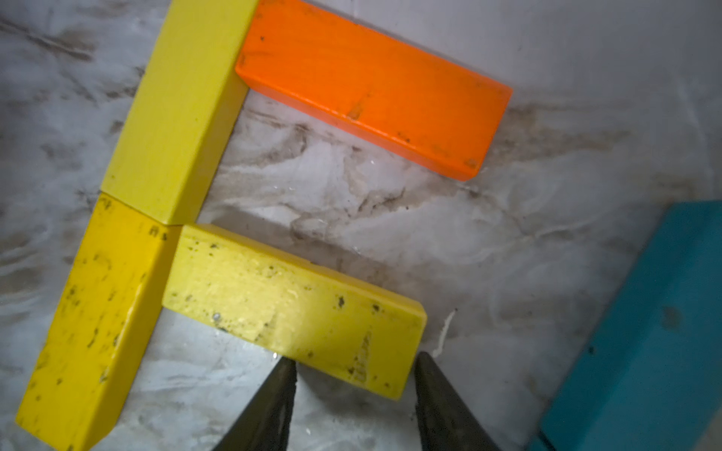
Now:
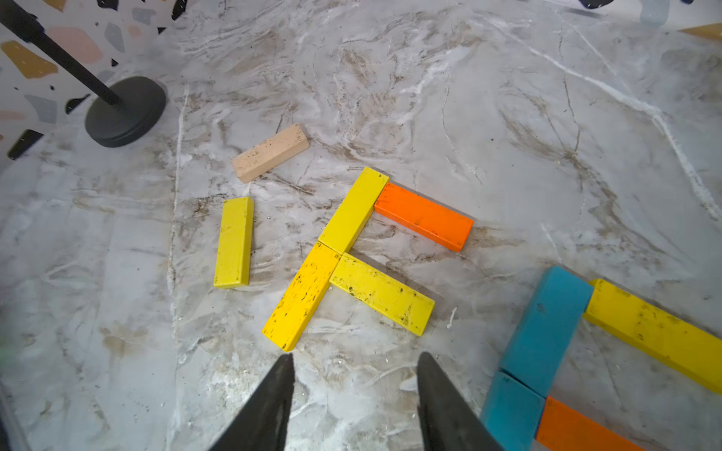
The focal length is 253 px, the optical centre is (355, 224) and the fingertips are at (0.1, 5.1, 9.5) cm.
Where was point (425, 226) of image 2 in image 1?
[378, 122]
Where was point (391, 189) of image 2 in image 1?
[278, 12]
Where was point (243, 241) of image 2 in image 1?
out of view
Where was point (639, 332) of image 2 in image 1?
out of view
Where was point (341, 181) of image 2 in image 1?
[156, 9]
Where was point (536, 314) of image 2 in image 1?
[657, 334]
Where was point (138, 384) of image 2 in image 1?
out of view
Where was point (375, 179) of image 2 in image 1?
out of view
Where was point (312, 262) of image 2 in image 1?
[97, 251]
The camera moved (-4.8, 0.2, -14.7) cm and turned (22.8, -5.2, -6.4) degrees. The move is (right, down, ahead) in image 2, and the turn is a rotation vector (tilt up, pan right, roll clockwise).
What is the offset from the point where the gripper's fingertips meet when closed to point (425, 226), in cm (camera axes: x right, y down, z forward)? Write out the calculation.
In image 1: (378, 122)
Lens distortion: small
Without the rotation = (378, 122) rotated by (-22.8, 5.2, 6.4) degrees = (404, 231)
Disparity in x = 404 - 425 = -21 px
Pixels from centre = 404 - 355 = 49 px
Depth = (focal length · move right - pixels from centre · move ahead) / disparity = (253 · (-4.8) - 49 · (-14.7)) / (-21) = (-1214.4 - (-720.3)) / (-21) = -494.1 / (-21) = 23.5 cm
Right of the camera = (x - centre x) · depth / focal length = (425 - 355) · 23.5 / 253 = 6.5 cm
Down from the camera = (y - centre y) · depth / focal length = (226 - 224) · 23.5 / 253 = 0.2 cm
From the fingertips = (right, down, depth) - fingertips = (6.5, 0.2, 23.5) - (0.1, 5.1, 9.5) = (6.4, -4.9, 14.0) cm
Would closing now pinch that exact spot? no
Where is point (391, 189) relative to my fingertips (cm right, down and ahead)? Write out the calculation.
In image 1: (278, 12)
Lens distortion: small
Without the rotation = (278, 12) rotated by (-22.8, 5.2, 6.4) degrees = (329, 144)
Disparity in x = 329 - 391 = -62 px
Pixels from centre = 329 - 355 = -26 px
Depth = (focal length · move right - pixels from centre · move ahead) / disparity = (253 · (-4.8) - (-26) · (-14.7)) / (-62) = (-1214.4 - 382.2) / (-62) = -1596.6 / (-62) = 25.8 cm
Right of the camera ≈ 3.6 cm
Down from the camera ≈ -3.2 cm
From the fingertips = (right, down, depth) - fingertips = (3.6, -3.2, 25.8) - (0.1, 5.1, 9.5) = (3.5, -8.3, 16.3) cm
Would closing now pinch that exact spot? no
